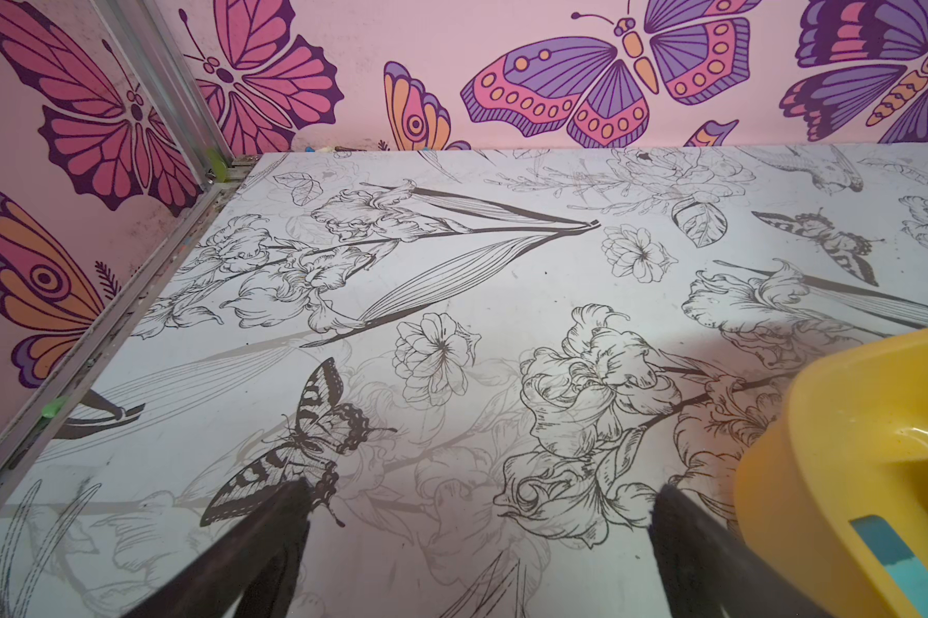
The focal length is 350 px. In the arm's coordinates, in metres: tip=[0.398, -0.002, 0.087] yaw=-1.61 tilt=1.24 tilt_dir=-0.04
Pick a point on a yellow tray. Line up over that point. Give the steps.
Yellow tray: at (880, 442)
Where the gripper would land: (489, 567)
Offset right in the picture ≈ 0.202 m
Offset up in the picture ≈ 0.047 m
Picture right, in the arm's axes = (cos(yaw), sin(yaw)) = (cos(-1.61), sin(-1.61)) = (-0.039, -0.999)
Picture up, in the arm's axes = (-sin(yaw), cos(yaw)) = (0.999, -0.039)
Move = offset right × picture right + offset up × picture up = 0.202 × (-0.039, -0.999) + 0.047 × (0.999, -0.039) = (0.039, -0.204) m
Goal = tip + move = (0.398, -0.002) + (0.039, -0.204) = (0.437, -0.206) m
Length of the move = √(0.039² + (-0.204)²) = 0.208 m
Lined up already (within 0.02 m)? 0.208 ≥ 0.02, so no
